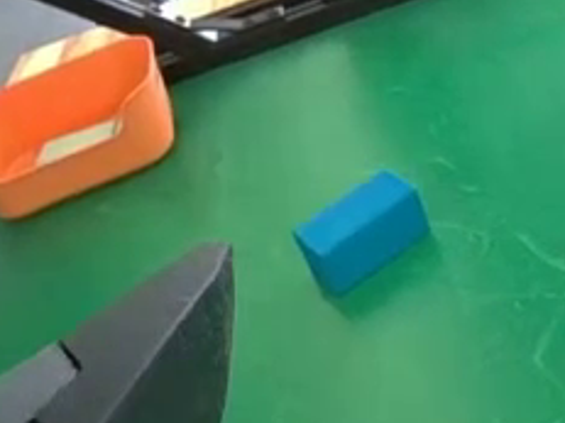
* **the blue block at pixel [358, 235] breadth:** 4cm.
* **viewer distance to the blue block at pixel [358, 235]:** 39cm.
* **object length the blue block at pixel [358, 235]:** 6cm.
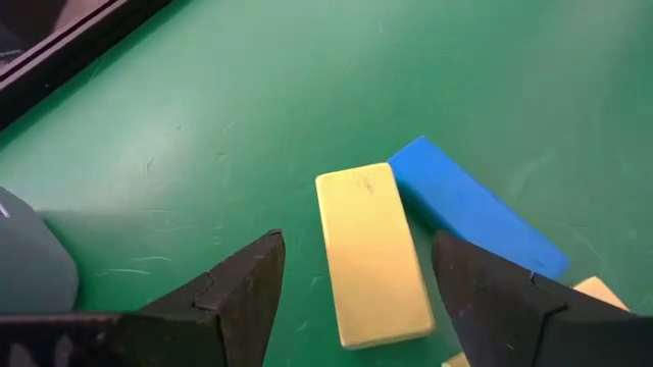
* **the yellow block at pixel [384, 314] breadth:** 3cm.
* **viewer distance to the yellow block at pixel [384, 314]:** 10cm.
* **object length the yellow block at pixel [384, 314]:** 6cm.
